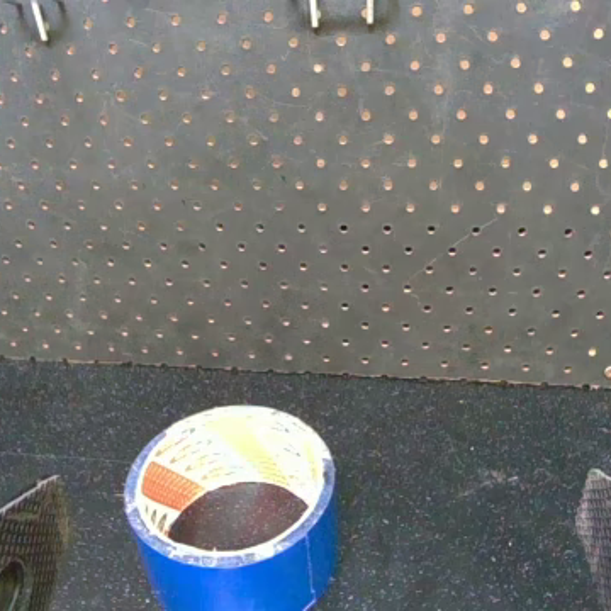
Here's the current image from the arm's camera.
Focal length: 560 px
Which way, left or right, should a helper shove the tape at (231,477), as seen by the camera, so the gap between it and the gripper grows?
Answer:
left
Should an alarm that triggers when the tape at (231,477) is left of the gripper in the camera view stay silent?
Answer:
no
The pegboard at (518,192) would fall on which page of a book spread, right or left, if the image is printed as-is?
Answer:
right
